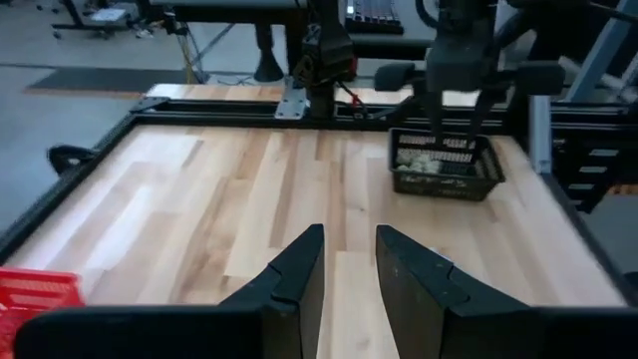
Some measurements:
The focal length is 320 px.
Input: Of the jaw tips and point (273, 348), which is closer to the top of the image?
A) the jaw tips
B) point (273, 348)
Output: A) the jaw tips
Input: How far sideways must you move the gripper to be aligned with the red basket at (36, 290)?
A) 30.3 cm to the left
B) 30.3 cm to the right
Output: A) 30.3 cm to the left
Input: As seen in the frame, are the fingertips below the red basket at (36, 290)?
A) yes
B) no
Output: B) no
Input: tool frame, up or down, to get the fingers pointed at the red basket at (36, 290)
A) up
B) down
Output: B) down
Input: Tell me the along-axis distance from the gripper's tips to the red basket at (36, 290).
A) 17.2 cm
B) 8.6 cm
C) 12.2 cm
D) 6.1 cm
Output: A) 17.2 cm
